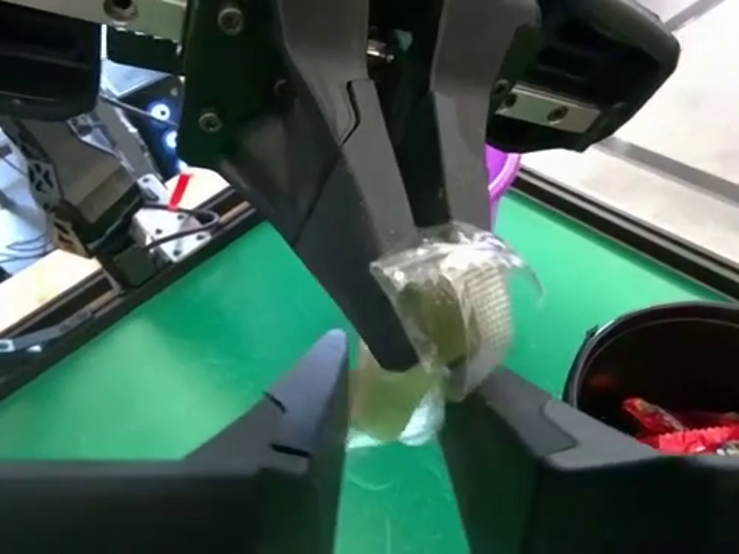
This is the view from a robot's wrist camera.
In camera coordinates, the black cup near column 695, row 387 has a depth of thirty-three centimetres.
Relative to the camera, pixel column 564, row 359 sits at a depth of forty-one centimetres.
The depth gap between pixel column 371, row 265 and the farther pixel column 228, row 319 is forty-two centimetres.
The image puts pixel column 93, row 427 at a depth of forty-five centimetres.
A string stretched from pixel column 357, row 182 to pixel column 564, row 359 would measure thirty-seven centimetres.
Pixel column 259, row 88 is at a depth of eleven centimetres.
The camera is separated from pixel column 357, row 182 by eight centimetres.
